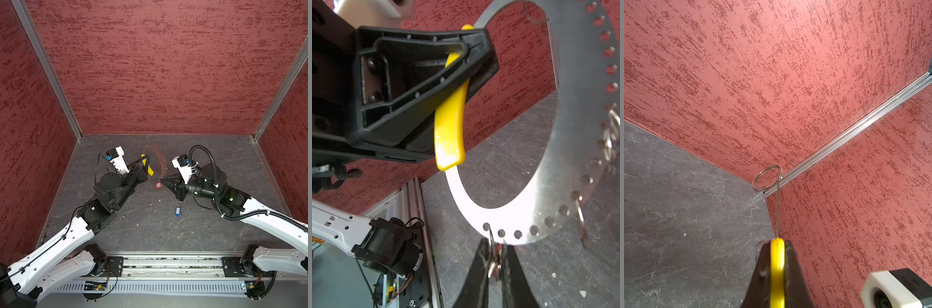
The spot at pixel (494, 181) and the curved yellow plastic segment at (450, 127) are 432 mm apart.
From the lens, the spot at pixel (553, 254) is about 315 mm away.
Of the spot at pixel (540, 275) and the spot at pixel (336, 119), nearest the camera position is the spot at pixel (336, 119).
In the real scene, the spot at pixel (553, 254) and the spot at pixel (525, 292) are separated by 326 mm, point to point.
